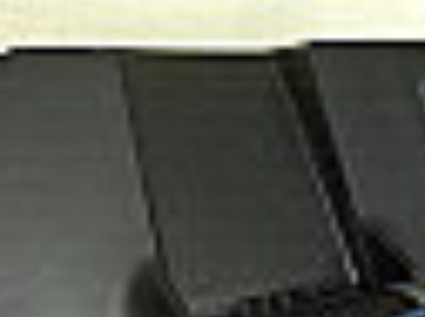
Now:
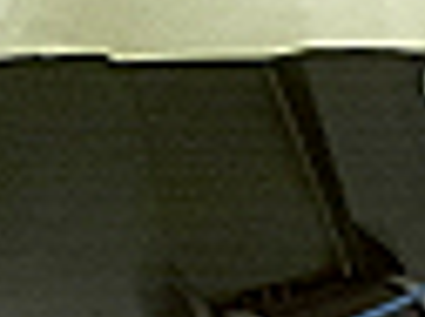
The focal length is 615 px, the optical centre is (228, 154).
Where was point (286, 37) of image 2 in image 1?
[295, 28]
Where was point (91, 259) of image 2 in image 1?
[73, 266]
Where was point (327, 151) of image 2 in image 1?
[332, 148]
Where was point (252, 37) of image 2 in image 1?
[259, 28]
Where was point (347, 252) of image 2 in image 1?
[353, 256]
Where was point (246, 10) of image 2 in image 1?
[252, 0]
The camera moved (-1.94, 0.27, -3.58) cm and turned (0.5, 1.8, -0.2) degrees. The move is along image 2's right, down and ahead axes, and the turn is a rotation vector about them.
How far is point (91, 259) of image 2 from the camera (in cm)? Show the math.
Match in image 1: (73, 266)
Lens distortion: small
Corrected for the turn = (73, 266) rotated by (-0.5, -1.8, 0.2) degrees = (52, 272)
Disparity in x = 52 − 91 = -39 px
Pixels from centre = 52 − 228 = -176 px
Depth = (focal length × move right − pixels from centre × move ahead) ÷ disparity = (615 × (-1.94) − (-176) × (-3.58)) ÷ (-39) = (-1193.1 − 630.08) ÷ (-39) = -1823.18 ÷ (-39) = 46.7 cm
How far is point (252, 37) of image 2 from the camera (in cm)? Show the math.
Match in image 1: (259, 28)
Lens distortion: small
Corrected for the turn = (259, 28) rotated by (-0.5, -1.8, 0.2) degrees = (240, 34)
Disparity in x = 240 − 252 = -12 px
Pixels from centre = 240 − 228 = 12 px
Depth = (focal length × move right − pixels from centre × move ahead) ÷ disparity = (615 × (-1.94) − 12 × (-3.58)) ÷ (-12) = (-1193.1 − (-42.96)) ÷ (-12) = -1150.14 ÷ (-12) = 95.8 cm
